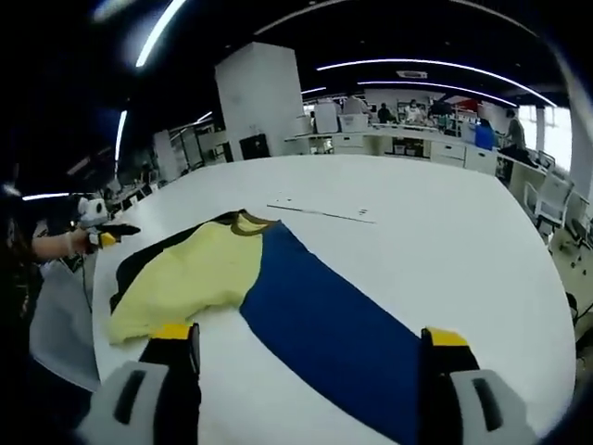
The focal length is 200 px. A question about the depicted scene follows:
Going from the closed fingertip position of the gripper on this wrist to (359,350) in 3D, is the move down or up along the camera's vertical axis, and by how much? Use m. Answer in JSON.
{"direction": "down", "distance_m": 0.054}

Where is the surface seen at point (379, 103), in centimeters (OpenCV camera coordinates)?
(221.3, -409.1, 468.6)

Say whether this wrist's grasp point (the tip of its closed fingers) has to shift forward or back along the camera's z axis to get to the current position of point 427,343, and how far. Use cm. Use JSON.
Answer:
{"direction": "back", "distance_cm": 5.4}

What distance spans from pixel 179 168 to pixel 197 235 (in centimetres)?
611.8

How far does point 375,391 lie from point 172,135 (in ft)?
22.037

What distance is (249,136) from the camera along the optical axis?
2.615m

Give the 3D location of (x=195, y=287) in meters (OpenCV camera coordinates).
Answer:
(-0.162, 0.075, 0.244)

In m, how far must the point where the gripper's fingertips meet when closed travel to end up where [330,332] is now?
0.071

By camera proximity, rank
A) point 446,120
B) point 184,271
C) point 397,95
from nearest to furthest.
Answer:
point 184,271 < point 446,120 < point 397,95

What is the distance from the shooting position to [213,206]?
56.9 cm

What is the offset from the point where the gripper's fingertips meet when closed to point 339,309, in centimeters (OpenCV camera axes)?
(2.5, 2.6, 7.8)

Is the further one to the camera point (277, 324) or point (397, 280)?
point (397, 280)

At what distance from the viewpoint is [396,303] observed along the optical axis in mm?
198

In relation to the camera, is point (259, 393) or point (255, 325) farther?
point (255, 325)

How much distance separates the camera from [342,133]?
201.0 centimetres

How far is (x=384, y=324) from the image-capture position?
17.9 cm

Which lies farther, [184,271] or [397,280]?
[184,271]

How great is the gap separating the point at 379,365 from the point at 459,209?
393mm

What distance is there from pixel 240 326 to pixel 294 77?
3652mm

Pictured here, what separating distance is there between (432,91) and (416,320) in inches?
256.31

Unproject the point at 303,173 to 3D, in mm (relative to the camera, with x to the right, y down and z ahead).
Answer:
(-15, -231, 697)

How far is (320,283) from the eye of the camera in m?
0.244

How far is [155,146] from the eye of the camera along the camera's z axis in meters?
3.952

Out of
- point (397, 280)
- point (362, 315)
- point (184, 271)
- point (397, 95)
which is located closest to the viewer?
point (362, 315)

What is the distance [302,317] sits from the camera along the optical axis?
20.2cm

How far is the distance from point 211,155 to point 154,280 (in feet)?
21.230

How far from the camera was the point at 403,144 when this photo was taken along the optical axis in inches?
145.54
